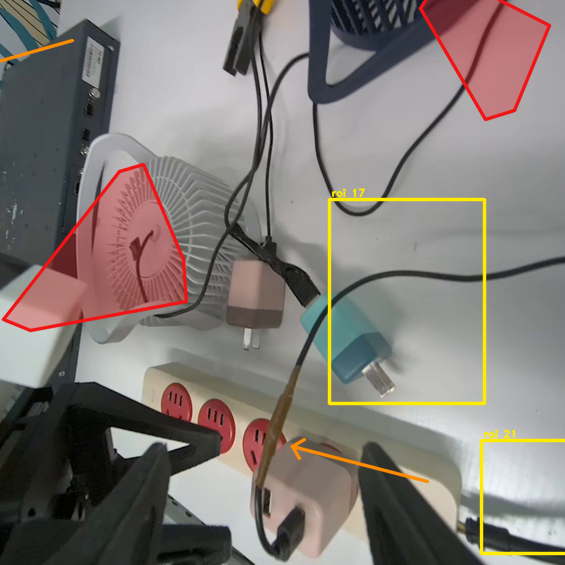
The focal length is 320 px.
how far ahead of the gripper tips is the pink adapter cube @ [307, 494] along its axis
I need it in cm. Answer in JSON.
{"value_cm": 2.9}

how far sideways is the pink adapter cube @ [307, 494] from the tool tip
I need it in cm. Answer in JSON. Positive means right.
{"right_cm": 2.0}

